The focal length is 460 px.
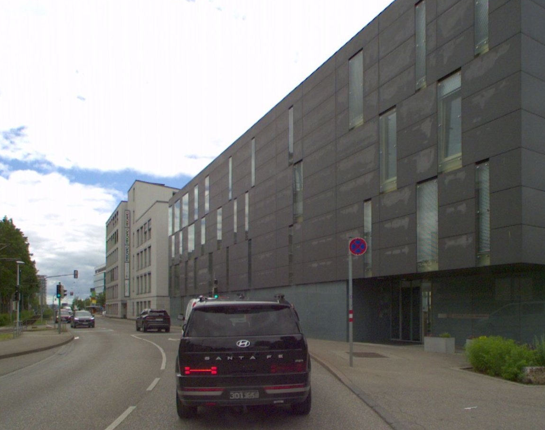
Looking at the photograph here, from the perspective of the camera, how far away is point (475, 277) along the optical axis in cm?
1801

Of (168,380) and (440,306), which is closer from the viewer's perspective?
(168,380)

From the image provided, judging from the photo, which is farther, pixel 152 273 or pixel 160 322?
pixel 152 273

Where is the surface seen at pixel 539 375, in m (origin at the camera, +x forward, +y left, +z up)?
(8.98, -5.33, -3.15)

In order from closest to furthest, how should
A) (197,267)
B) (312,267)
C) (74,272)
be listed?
(312,267)
(197,267)
(74,272)

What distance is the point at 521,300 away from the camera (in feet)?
53.7

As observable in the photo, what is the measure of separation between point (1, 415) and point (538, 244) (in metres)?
13.9

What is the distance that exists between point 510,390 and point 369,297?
1301 centimetres

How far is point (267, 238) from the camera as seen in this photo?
91.8ft

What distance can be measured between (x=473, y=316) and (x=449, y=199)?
16.9 ft

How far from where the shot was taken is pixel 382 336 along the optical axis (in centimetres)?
2091

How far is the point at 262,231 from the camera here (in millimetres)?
28690

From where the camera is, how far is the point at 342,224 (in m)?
21.1

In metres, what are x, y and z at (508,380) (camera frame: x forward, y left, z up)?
(9.03, -4.76, -3.29)

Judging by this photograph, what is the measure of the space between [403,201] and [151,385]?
12.1 metres

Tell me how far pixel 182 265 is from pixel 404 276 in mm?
29623

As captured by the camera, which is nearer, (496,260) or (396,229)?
(496,260)

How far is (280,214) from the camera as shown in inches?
1048

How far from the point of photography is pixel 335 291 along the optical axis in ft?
69.2

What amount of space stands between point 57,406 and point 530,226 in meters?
12.8

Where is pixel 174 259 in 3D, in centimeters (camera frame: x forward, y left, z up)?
(4697, 1009, -455)

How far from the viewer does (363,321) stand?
20543mm

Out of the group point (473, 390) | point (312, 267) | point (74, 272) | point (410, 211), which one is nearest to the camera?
point (473, 390)
